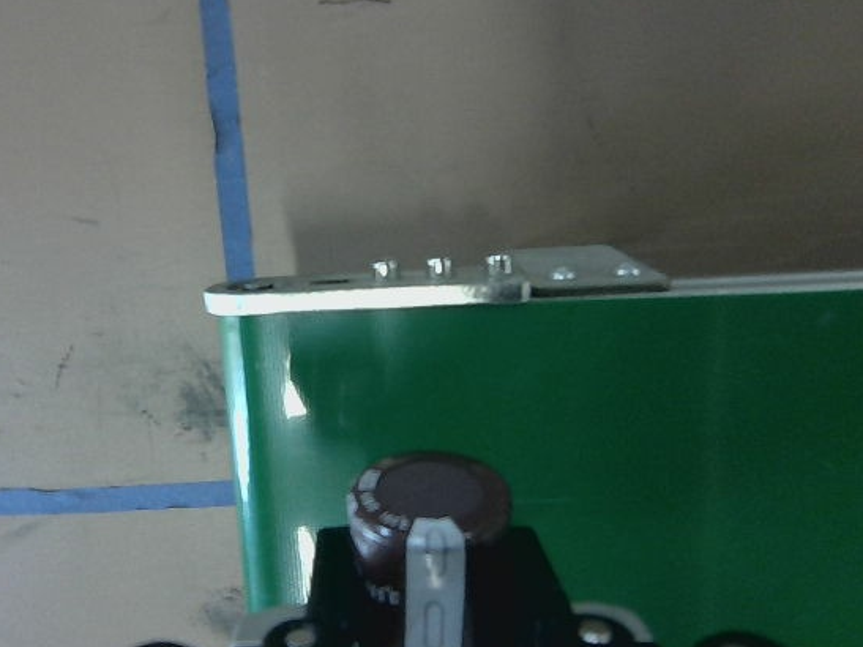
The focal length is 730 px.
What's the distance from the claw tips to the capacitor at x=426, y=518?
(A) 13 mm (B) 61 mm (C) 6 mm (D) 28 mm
D
